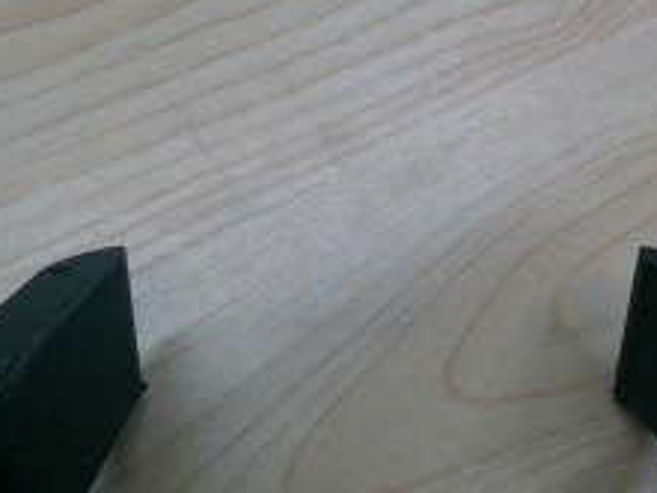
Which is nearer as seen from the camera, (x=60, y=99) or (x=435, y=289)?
(x=435, y=289)

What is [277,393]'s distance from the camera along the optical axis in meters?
0.101

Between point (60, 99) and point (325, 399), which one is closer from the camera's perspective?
point (325, 399)

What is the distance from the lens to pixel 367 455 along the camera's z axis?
96 mm

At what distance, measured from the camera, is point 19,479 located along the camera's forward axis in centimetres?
6.1

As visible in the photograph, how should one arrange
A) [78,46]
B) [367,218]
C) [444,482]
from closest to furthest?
[444,482] < [367,218] < [78,46]

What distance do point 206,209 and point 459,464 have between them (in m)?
0.062

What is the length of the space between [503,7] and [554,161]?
0.042 meters

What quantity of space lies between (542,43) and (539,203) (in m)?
0.041

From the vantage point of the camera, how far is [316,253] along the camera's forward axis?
0.113 meters

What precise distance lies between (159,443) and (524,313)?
2.47 inches

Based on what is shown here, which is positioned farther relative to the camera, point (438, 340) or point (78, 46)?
point (78, 46)

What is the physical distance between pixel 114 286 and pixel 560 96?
0.311ft

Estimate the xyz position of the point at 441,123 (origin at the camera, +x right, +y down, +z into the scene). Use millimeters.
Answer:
(22, -24, 127)

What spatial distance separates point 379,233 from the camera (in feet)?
0.378

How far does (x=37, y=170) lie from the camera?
12.2 centimetres

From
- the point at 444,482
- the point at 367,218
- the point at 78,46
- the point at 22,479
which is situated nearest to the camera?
the point at 22,479

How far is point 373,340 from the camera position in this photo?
0.346 feet

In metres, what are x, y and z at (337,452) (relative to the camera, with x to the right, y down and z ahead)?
(0.001, 0.031, 0.097)

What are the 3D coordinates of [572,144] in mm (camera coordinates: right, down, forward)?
(47, -20, 125)

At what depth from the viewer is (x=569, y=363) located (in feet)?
0.339

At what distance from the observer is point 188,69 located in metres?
0.135

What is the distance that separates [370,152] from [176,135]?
38mm
